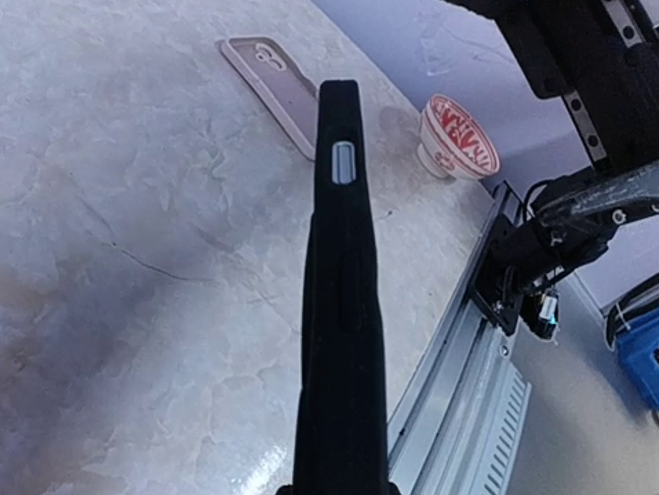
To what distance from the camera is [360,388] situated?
70mm

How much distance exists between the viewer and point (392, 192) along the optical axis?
1.562 feet

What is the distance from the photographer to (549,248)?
474mm

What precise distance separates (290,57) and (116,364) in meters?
0.36

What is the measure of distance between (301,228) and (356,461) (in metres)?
0.30

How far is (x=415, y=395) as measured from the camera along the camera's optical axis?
345mm

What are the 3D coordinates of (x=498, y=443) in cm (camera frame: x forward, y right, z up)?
(37.1, 14.2, -16.4)

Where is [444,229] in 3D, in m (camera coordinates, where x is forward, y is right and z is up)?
(0.505, 0.121, 0.019)

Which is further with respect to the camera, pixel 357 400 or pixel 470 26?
pixel 470 26

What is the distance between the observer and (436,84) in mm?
692

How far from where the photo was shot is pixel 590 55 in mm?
190

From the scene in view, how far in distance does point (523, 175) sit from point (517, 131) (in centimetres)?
6.9

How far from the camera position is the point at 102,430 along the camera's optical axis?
0.657 ft

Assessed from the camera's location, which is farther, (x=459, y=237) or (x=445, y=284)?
(x=459, y=237)

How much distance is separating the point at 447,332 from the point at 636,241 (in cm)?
44.8

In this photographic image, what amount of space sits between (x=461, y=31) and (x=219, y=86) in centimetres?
41.0

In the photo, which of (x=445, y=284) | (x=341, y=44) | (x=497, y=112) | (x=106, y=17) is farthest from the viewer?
(x=497, y=112)

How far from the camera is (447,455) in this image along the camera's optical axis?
12.92 inches

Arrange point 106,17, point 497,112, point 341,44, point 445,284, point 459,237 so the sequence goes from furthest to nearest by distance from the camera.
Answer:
point 497,112 > point 341,44 > point 459,237 > point 445,284 > point 106,17

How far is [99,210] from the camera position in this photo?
0.858ft

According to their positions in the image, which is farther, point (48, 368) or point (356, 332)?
point (48, 368)

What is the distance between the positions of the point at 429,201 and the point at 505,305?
0.14m

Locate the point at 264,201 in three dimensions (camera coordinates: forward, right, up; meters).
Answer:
(0.352, -0.048, 0.033)
